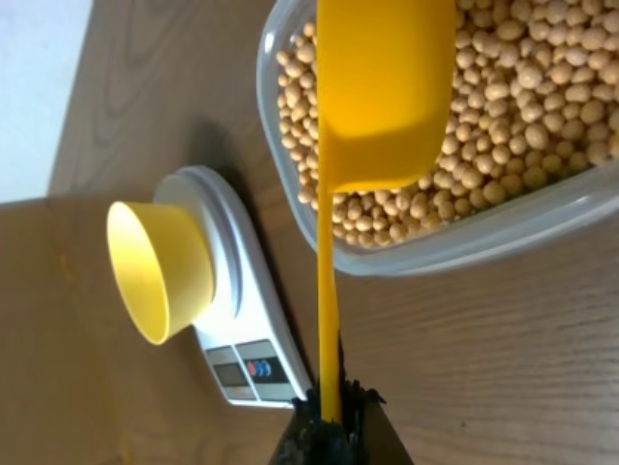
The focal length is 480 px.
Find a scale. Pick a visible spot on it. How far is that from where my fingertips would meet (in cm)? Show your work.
Where the fingertips would meet: pixel (321, 440), depth ≈ 9.5 cm
Scale: pixel (246, 342), depth ≈ 40.3 cm
Forward = object depth − fingertip depth = 40.3 − 9.5 = 30.8 cm
Right of the fingertips ≈ -6.3 cm
Down from the fingertips ≈ 3.1 cm
Straight-line distance = √(forward² + right² + down²) = √(30.8² + (-6.3)² + 3.1²) = 31.6 cm
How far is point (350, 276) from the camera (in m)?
0.31
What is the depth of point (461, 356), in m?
0.26
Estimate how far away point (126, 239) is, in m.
0.42
